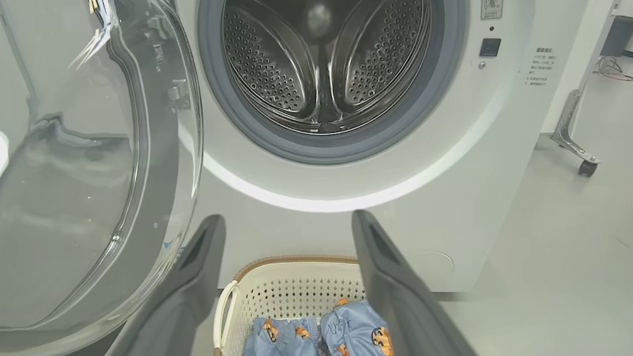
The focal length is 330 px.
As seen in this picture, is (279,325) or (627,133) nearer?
(279,325)

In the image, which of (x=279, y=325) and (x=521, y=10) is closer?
(x=521, y=10)

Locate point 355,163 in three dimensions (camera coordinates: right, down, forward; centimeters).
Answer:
(5.7, -2.2, 50.8)

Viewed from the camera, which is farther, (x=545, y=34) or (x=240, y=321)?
(x=240, y=321)

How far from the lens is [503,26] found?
416 millimetres

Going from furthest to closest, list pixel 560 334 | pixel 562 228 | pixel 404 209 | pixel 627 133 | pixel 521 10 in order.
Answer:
pixel 627 133, pixel 562 228, pixel 560 334, pixel 404 209, pixel 521 10

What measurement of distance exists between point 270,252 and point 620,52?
10.841ft

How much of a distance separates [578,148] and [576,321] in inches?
28.71

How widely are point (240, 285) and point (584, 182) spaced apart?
110.7 centimetres

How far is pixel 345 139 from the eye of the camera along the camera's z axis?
50.0 cm

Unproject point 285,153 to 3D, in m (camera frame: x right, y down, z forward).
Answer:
(-0.047, -0.037, 0.490)

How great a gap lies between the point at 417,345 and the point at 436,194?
47.5 centimetres

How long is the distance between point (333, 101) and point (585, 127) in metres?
1.266

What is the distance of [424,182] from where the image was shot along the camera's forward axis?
50.9 centimetres

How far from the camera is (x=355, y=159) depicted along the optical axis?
1.656 ft

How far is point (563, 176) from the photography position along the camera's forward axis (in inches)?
43.00

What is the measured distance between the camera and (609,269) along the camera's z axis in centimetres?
75.4

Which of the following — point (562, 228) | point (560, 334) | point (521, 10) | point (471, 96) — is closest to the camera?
point (521, 10)

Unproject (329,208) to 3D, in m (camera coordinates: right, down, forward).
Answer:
(0.019, 0.049, 0.529)

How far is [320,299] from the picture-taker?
1.906ft

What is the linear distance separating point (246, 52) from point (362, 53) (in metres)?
0.251

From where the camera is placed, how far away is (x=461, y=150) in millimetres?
488

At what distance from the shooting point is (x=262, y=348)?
1.594ft
